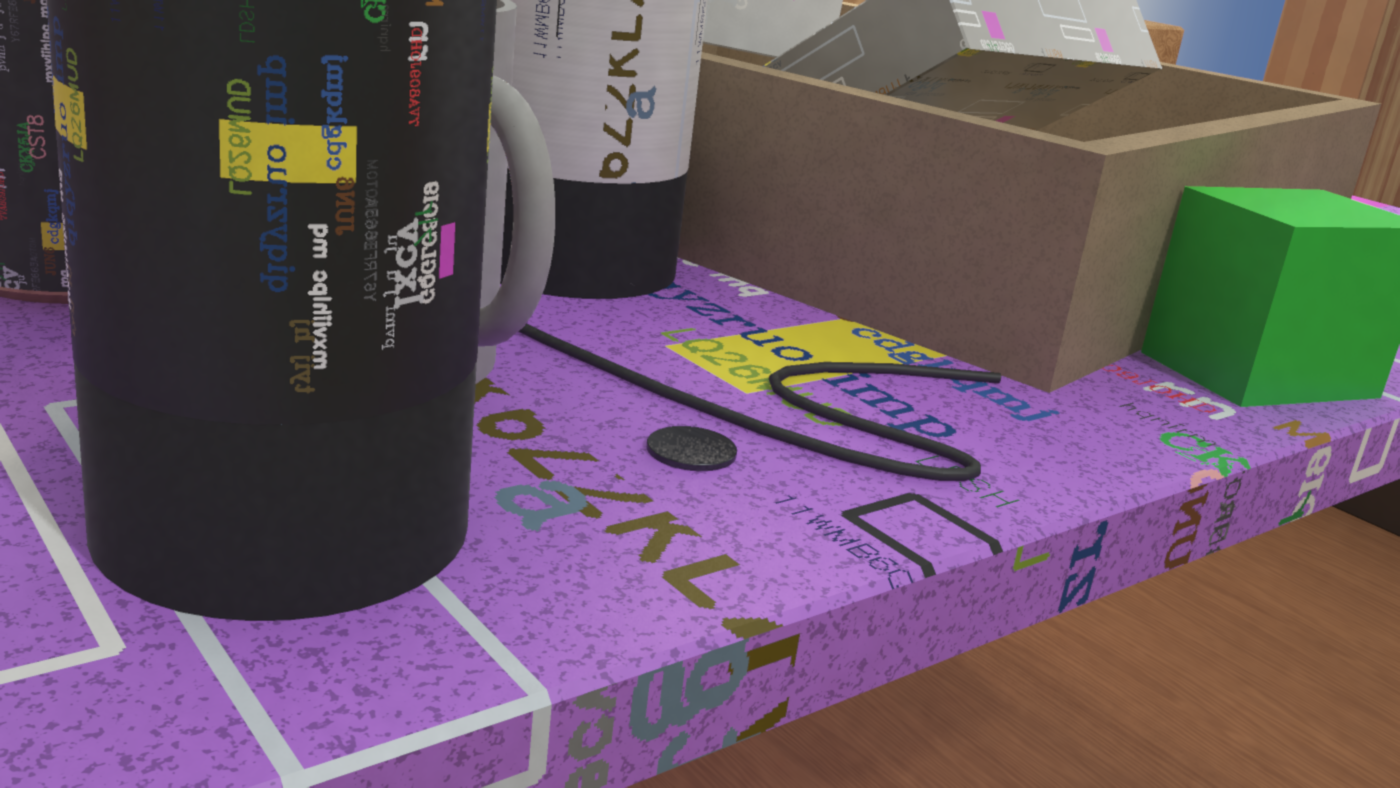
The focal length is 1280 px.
I want to know how far the coin near (691, 448) is from the camera.
A. 32.4 centimetres
B. 15.5 centimetres
Answer: A
hey which is further back, the block near (1279, 296) or the box near (983, 54)
A. the block
B. the box
Answer: B
Is it point (1259, 714) or point (1058, 449) that's closer to the camera?
A. point (1058, 449)
B. point (1259, 714)
Answer: A
Determine whether point (403, 119) or point (504, 561) is closer to the camera.
A. point (504, 561)
B. point (403, 119)
Answer: B
Report the depth value at point (423, 560).
A. 40.9 centimetres
B. 66.3 centimetres
C. 25.2 centimetres
D. 15.5 centimetres
Answer: C
Distance, the coin near (691, 448) to point (504, 561)?
A. 5.0 centimetres
B. 7.3 centimetres
Answer: B
